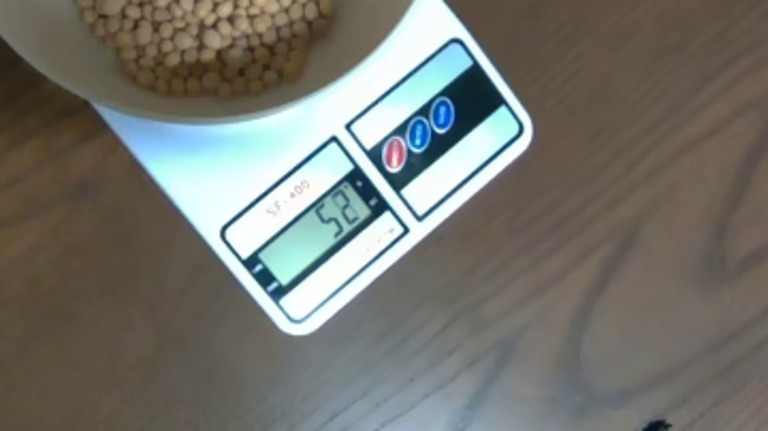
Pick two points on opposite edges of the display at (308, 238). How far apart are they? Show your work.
True size ≈ 5.1 cm
Endpoints: (271, 270), (360, 196)
Apparent size = √((360 − 271)² + (270 − 196)²) = 116 px
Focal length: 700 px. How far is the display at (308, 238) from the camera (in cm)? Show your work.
Distance = focal length × true size ÷ apparent size = 700 × 5.1 ÷ 116 = 30.8 cm
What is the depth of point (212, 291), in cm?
32.0
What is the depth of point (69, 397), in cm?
31.2
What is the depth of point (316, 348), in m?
0.322
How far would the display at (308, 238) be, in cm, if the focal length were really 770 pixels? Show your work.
Distance = focal length × true size ÷ apparent size = 770 × 5.1 ÷ 116 = 33.9 cm
